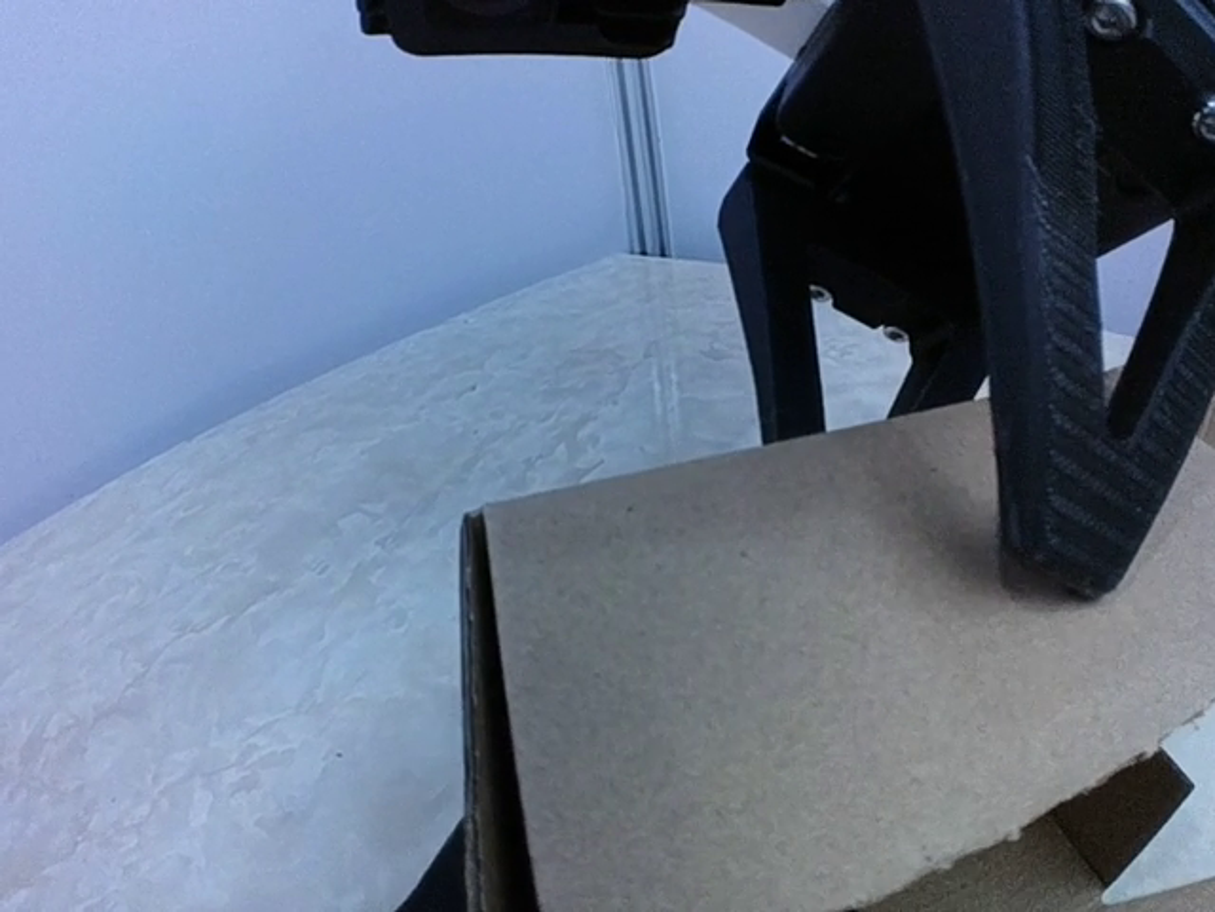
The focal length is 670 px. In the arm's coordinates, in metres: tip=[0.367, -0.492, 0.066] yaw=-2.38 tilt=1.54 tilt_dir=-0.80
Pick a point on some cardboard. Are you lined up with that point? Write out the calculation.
Cardboard: at (917, 711)
Where the gripper would land if it went straight down: (617, 788)
Error right in the image ≈ 0.030 m
Error up in the image ≈ -0.025 m (measured parallel to the ground, though from here the point appears above the landing spot)
Image right, in the arm's axes = (cos(yaw), sin(yaw)) = (cos(-2.38), sin(-2.38)) = (-0.724, -0.690)
Image up, in the arm's axes = (-sin(yaw), cos(yaw)) = (0.690, -0.724)
Move = error right × image right + error up × image up = 0.030 × (-0.724, -0.690) + (-0.025) × (0.690, -0.724) = (-0.039, -0.003) m
New position = tip + move = (0.367, -0.492) + (-0.039, -0.003) = (0.328, -0.495) m
Length of the move = √((-0.039)² + (-0.003)²) = 0.039 m
Lined up (within 0.02 m)? 0.039 ≥ 0.02, so no
